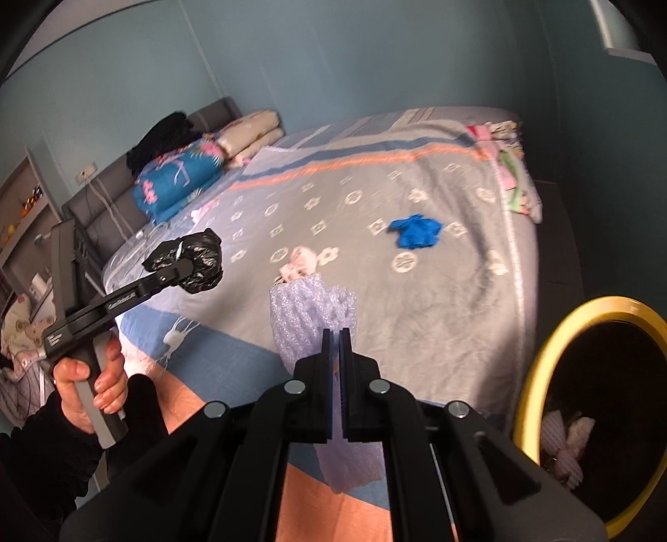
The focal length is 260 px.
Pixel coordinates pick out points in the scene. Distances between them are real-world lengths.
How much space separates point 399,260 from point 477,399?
271 mm

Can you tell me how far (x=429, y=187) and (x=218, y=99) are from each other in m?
2.582

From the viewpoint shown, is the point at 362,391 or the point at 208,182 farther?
the point at 208,182

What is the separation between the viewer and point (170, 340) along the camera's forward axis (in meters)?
0.476

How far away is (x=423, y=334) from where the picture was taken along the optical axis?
31.8 cm

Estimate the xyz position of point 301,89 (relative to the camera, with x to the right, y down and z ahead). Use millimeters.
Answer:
(-266, -1422, 1640)

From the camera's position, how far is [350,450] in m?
0.125

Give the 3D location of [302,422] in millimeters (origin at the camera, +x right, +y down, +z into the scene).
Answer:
(-10, 49, 71)

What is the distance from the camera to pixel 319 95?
1620 mm

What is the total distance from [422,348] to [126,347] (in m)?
0.761

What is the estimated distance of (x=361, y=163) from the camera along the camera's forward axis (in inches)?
30.09

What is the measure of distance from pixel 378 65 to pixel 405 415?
1818 millimetres

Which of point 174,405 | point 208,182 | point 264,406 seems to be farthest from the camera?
point 208,182

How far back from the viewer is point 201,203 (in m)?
1.323

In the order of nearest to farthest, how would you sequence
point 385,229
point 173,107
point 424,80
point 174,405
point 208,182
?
point 174,405 → point 385,229 → point 424,80 → point 208,182 → point 173,107

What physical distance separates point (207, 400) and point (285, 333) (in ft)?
1.040

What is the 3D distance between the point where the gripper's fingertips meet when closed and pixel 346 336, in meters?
0.011

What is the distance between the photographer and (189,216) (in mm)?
1230

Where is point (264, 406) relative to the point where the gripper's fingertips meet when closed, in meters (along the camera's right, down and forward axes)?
(-0.024, 0.008, -0.057)

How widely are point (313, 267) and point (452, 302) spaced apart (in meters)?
0.268

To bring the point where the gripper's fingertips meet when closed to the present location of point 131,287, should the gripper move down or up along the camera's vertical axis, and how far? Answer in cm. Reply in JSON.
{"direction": "up", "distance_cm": 2.2}

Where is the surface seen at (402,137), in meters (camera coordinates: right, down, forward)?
(0.231, -0.455, 0.773)

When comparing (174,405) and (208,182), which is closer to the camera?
(174,405)

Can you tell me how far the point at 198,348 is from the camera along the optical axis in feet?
1.438

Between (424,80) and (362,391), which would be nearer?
(362,391)

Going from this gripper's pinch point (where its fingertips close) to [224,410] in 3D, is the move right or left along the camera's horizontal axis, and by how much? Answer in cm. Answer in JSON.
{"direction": "left", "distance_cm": 3.7}

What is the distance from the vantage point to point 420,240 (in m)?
0.429
